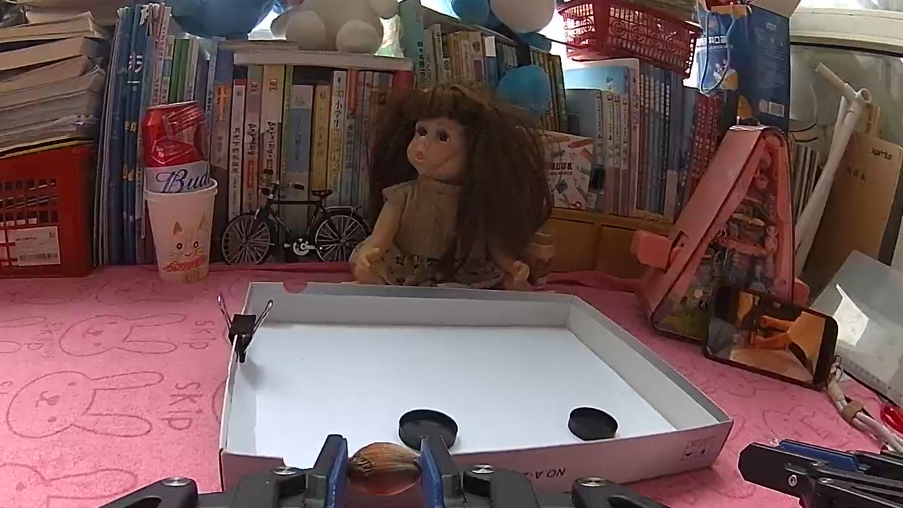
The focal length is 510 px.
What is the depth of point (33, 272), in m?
0.476
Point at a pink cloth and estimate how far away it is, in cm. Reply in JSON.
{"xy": [61, 396], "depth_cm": 27.9}
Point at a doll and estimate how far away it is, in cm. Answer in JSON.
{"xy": [456, 164], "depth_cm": 48.0}
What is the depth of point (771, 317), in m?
0.419
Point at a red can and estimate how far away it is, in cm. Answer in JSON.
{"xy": [174, 130], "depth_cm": 42.3}
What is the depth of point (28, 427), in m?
0.243
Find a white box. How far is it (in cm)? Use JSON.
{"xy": [340, 359], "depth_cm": 36.8}
